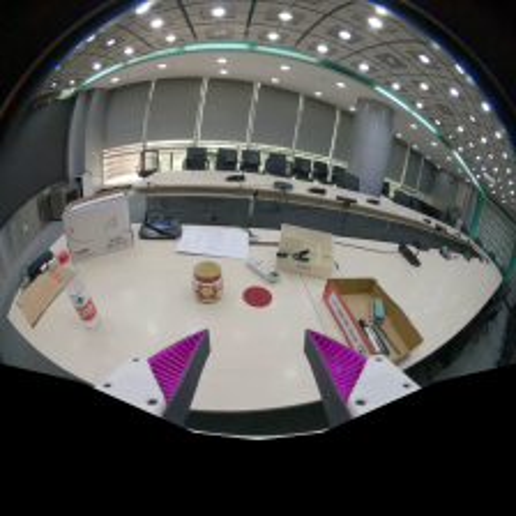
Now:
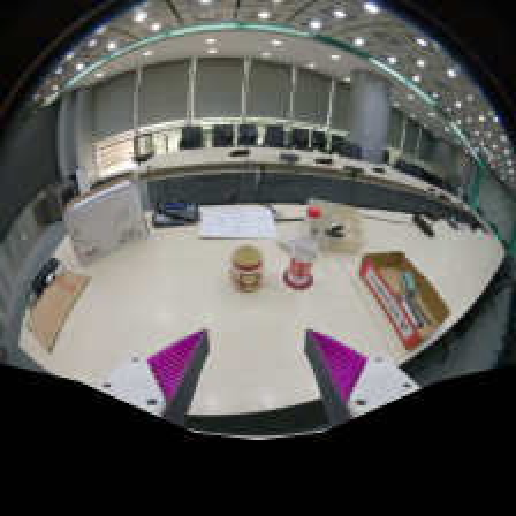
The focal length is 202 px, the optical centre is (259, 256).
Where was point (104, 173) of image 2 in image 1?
[109, 182]
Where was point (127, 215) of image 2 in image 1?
[116, 223]
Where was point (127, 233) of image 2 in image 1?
[114, 240]
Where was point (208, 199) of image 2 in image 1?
[197, 219]
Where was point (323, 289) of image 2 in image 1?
[282, 308]
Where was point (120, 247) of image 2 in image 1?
[108, 251]
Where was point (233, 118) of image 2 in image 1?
[238, 143]
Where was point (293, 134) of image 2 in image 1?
[295, 164]
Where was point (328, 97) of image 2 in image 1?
[332, 127]
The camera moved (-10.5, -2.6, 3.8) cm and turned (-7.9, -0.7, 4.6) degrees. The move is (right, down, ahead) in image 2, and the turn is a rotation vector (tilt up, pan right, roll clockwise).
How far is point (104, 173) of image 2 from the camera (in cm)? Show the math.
Match in image 1: (109, 182)
Lens distortion: too large to triangulate
Estimated depth ≈ 369.7 cm
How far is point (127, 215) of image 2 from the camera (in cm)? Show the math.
Match in image 1: (116, 223)
Lens distortion: too large to triangulate
Estimated depth ≈ 58.8 cm
